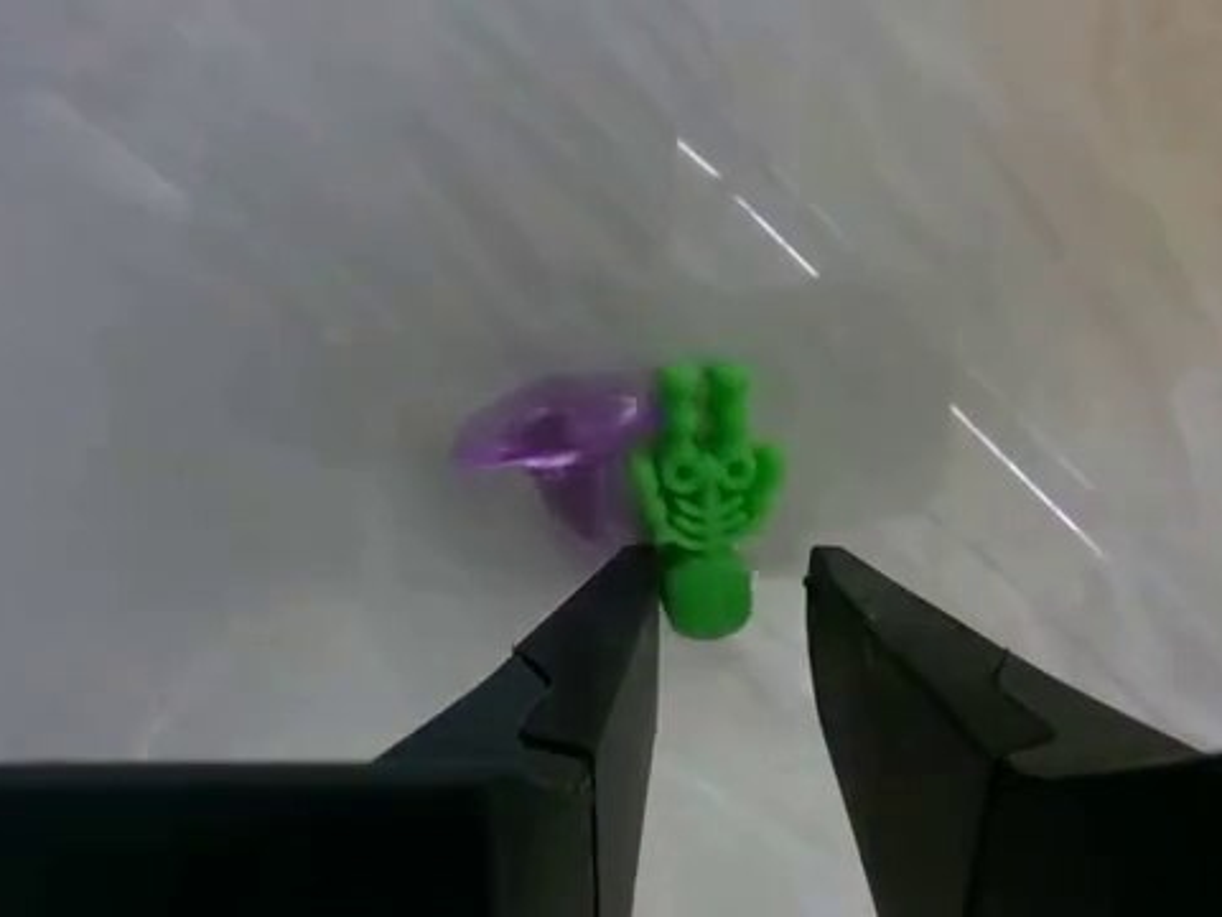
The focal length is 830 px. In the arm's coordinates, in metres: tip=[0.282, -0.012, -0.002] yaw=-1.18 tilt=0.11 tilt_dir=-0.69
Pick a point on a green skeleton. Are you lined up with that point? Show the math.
Green skeleton: pixel (709, 475)
Where the gripper would land: (753, 590)
Gap right in the picture ≈ -0.007 m
Gap up in the picture ≈ 0.019 m
Picture right, in the arm's axes = (cos(yaw), sin(yaw)) = (cos(-1.18), sin(-1.18)) = (0.381, -0.925)
Picture up, in the arm's axes = (-sin(yaw), cos(yaw)) = (0.925, 0.381)
Move = gap right × picture right + gap up × picture up = -0.007 × (0.381, -0.925) + 0.019 × (0.925, 0.381) = (0.015, 0.014) m
New position = tip + move = (0.282, -0.012) + (0.015, 0.014) = (0.297, 0.002) m
Distance to move = √(0.015² + 0.014²) = 0.021 m
Lined up (within 0.02 m)? 0.021 ≥ 0.02, so no
